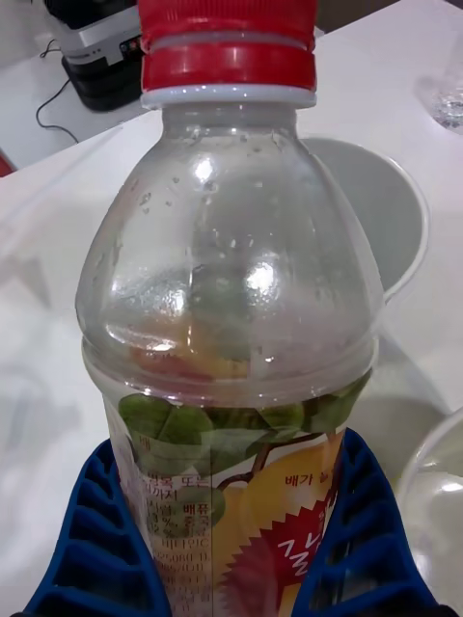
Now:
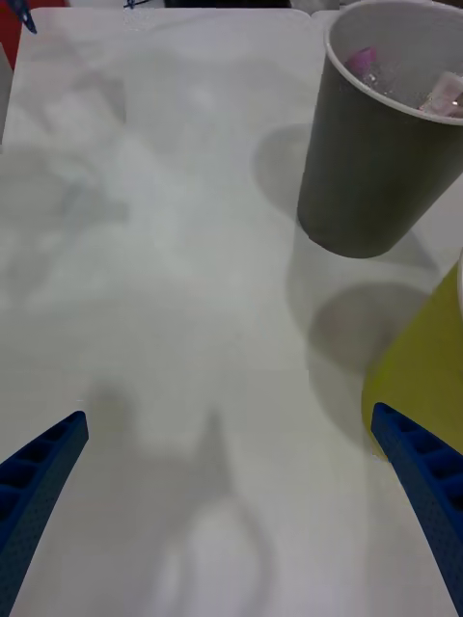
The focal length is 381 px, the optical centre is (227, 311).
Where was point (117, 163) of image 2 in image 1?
[54, 359]
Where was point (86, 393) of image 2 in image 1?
out of view
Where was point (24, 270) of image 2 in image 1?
out of view
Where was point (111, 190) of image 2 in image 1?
[56, 394]
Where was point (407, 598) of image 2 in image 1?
out of view
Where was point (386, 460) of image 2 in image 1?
out of view
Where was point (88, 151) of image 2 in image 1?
[24, 356]
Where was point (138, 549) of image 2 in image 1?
out of view
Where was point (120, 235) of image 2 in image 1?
[77, 447]
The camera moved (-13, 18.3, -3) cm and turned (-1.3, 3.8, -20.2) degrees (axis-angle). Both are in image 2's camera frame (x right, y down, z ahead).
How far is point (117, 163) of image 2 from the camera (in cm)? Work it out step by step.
Same point in image 1: (54, 359)
Lens distortion: small
Without the rotation = (54, 359) rotated by (1.3, -3.8, 20.2) degrees = (18, 283)
Disparity in y = 283 - 163 = 120 px
Pixels from centre = 283 - 311 = -28 px
Depth = (focal length · move down - pixels from centre · move ahead) / disparity = (381 · 18.3 - (-28) · (-3)) / 120 = (6972.3 - 84) / 120 = 6888.3 / 120 = 57.4 cm
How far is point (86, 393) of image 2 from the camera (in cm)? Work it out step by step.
Same point in image 1: out of view, so can't triangulate
Depth ≈ 40.3 cm
